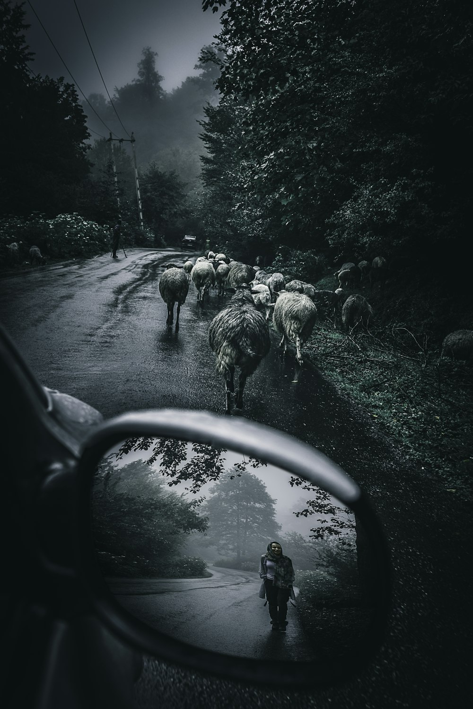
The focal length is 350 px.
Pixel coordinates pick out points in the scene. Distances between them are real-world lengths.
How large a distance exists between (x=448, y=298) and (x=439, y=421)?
6.27 m

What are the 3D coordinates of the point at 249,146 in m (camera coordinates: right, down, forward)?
(0.40, -6.66, 11.26)

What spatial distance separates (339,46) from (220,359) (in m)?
10.0

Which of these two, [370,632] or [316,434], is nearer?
[370,632]

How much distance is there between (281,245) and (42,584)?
75.3ft

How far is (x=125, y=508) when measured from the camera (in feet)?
3.34

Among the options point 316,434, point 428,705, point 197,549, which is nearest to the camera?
point 197,549

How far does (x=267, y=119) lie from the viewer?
10.0 m

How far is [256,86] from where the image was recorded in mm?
9430

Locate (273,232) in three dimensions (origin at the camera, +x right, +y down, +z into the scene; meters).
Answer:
(2.33, -7.68, 22.14)

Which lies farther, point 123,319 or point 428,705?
point 123,319

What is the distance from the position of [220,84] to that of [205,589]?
40.8ft

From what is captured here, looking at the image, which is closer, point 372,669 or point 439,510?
point 372,669

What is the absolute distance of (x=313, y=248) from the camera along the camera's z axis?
20.9m

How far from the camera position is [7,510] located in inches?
24.7

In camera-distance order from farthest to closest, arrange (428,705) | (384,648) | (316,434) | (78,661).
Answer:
(316,434), (384,648), (428,705), (78,661)

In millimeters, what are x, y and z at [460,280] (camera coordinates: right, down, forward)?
(7002, -2300, 11016)

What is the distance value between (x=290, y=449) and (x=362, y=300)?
36.8 feet

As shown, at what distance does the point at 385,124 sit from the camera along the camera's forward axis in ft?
35.2

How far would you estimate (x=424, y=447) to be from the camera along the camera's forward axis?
17.0ft

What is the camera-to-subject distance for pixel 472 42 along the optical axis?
25.5 ft

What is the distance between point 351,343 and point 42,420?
398 inches

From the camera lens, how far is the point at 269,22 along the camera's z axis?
929 cm
